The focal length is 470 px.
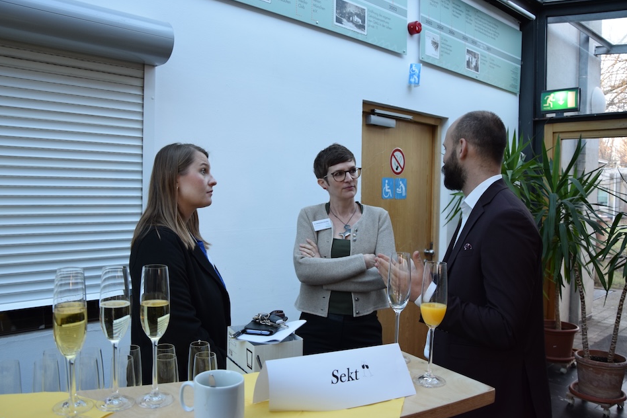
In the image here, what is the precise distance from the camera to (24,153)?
207cm

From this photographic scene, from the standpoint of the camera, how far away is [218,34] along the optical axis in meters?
2.66

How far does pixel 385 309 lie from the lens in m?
3.85

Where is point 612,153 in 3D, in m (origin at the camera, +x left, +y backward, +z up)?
(-3.16, -4.97, 0.59)

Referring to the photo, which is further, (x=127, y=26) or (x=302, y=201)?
(x=302, y=201)

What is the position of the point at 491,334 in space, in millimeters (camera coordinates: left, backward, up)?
(-561, -1479, -397)

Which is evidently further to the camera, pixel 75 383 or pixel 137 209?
pixel 137 209

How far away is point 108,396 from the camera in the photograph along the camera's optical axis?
3.54 feet

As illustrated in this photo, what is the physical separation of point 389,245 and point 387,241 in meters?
0.02

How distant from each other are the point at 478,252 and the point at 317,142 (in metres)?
1.84

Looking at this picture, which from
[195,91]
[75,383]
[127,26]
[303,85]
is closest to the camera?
[75,383]

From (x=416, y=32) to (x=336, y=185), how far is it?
6.98 ft

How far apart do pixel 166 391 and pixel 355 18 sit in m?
3.04

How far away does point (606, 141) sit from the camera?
502cm

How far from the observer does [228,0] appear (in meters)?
2.70

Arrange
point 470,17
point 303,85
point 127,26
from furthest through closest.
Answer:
point 470,17 > point 303,85 > point 127,26

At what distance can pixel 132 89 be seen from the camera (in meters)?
2.35

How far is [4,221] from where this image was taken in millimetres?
2027

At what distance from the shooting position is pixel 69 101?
2170 millimetres

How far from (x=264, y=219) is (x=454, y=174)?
141 centimetres

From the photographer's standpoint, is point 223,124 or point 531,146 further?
point 531,146

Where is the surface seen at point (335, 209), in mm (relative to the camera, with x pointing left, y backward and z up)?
(-119, -2516, -2)

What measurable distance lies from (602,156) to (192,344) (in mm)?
5258
